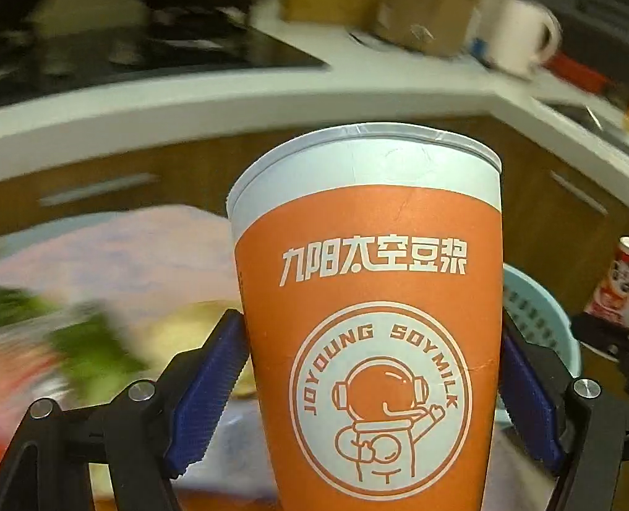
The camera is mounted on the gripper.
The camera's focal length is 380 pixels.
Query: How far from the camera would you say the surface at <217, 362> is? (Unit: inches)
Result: ~3.7in.
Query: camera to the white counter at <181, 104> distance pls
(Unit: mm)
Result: ~384mm.
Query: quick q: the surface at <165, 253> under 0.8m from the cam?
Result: Yes.
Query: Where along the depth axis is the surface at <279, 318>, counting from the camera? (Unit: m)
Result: ~0.093m.
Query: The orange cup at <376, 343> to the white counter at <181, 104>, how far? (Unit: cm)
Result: ~39.2cm.
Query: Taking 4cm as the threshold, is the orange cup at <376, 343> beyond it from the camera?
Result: Yes.
